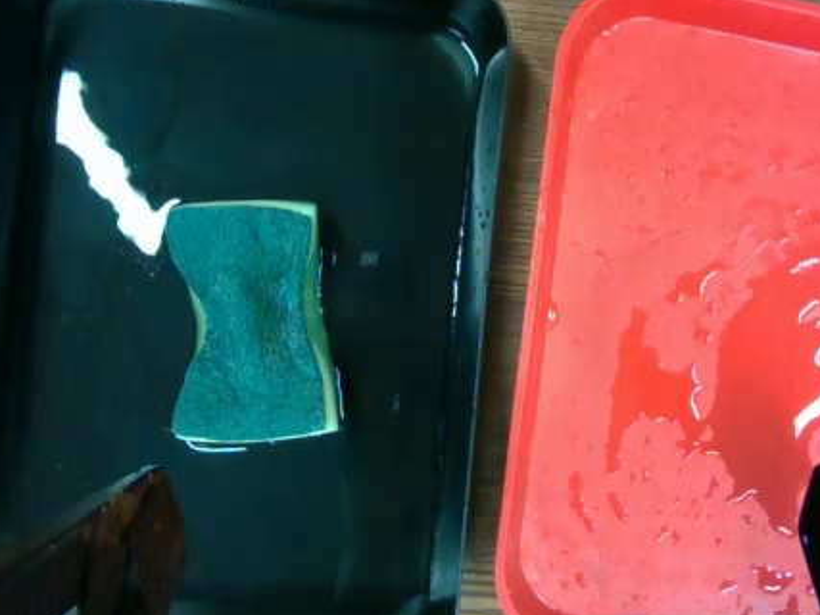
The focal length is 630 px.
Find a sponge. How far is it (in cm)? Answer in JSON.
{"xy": [258, 393], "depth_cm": 22.6}
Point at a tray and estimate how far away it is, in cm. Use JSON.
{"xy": [292, 68], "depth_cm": 25.4}
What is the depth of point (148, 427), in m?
0.246
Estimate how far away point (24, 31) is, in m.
0.228
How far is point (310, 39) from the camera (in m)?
0.254
